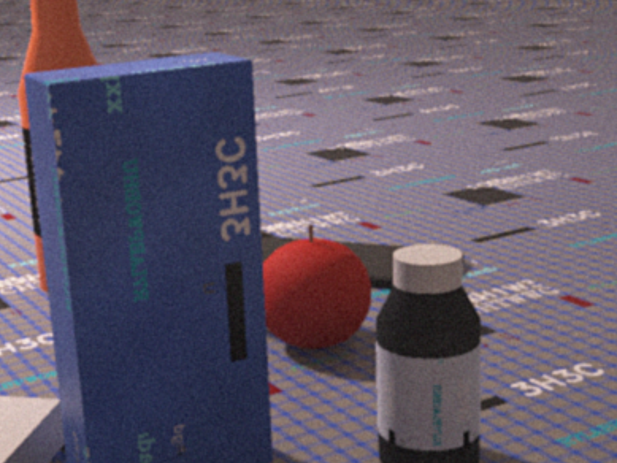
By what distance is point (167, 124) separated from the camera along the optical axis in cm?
46.8

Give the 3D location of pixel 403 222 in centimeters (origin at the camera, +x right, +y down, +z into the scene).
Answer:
(7.5, -0.7, 91.9)

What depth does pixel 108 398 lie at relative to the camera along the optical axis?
1.586 ft

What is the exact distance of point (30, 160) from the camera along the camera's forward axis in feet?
2.49

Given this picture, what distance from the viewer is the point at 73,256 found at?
461 millimetres

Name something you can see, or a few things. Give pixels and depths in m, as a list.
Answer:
- box (153, 270): 0.480 m
- bottle (429, 368): 0.497 m

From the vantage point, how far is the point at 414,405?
1.651 ft

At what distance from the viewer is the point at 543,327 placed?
68.8 cm

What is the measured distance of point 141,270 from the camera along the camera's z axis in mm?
477

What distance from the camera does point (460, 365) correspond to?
50.0 cm
